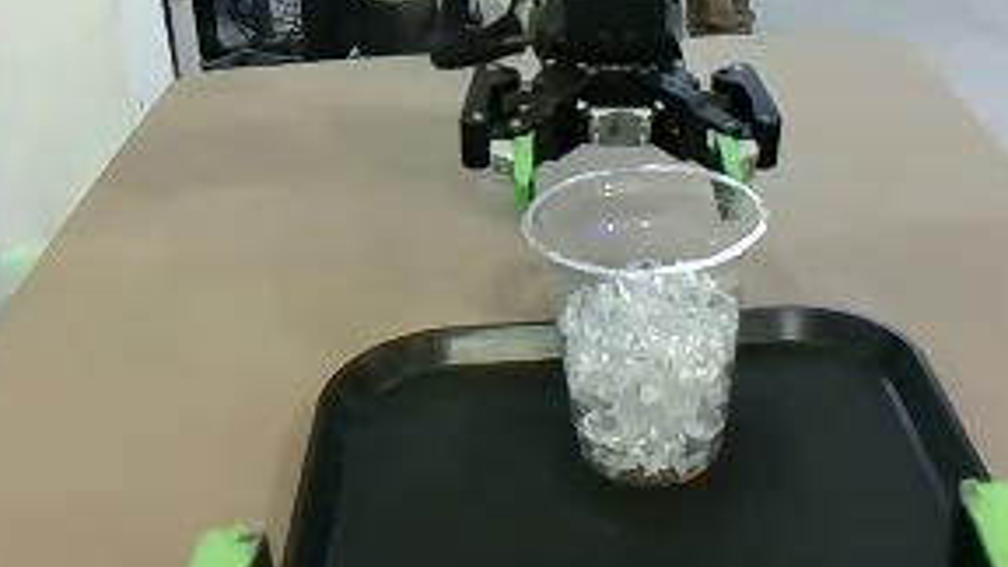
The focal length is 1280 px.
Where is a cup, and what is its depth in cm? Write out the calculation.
Location: (642, 246)
Opposite edges: (645, 166), (645, 484)
Apparent size = 484 − 166 = 318 px
Actual size ≈ 12.2 cm
Depth = focal length × actual size / apparent size = 1280 × 12.2 / 318 = 49.1 cm
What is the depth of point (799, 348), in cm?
54.2
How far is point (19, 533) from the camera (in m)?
0.471
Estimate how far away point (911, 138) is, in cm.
76.8
